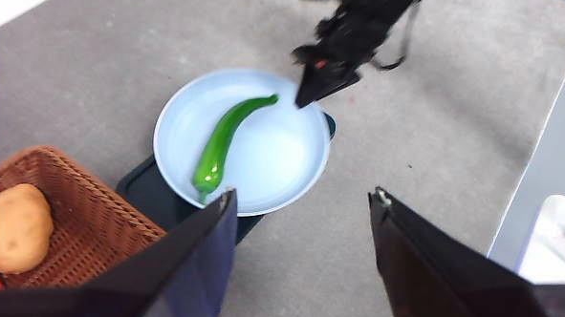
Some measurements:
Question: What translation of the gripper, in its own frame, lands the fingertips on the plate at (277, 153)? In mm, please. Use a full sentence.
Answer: The hand-frame displacement from the fingertips to the plate at (277, 153) is 36 millimeters to the left, 168 millimeters down and 388 millimeters forward.

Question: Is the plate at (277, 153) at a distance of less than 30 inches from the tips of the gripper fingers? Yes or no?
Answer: yes

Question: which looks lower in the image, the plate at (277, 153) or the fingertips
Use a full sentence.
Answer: In the image, the fingertips appear lower than the plate at (277, 153).

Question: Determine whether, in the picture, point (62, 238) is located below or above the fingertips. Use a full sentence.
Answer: Point (62, 238) appears below the fingertips in the picture.

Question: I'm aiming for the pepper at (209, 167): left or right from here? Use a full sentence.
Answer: With the gripper as reference, the pepper at (209, 167) sits to the left.

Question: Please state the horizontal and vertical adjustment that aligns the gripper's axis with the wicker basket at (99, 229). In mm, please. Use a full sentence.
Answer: To center the wicker basket at (99, 229) on the tool axis, the gripper moves 227 millimeters to the left and 215 millimeters down.

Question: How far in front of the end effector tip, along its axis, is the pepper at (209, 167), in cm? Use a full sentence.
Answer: To be level with the pepper at (209, 167), the gripper must still advance 33.1 centimeters.

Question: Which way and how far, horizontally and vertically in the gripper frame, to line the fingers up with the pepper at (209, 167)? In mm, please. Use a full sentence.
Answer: To center the pepper at (209, 167) on the tool axis, the gripper moves 110 millimeters to the left and 159 millimeters down.

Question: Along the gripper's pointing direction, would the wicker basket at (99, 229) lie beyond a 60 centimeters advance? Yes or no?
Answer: no

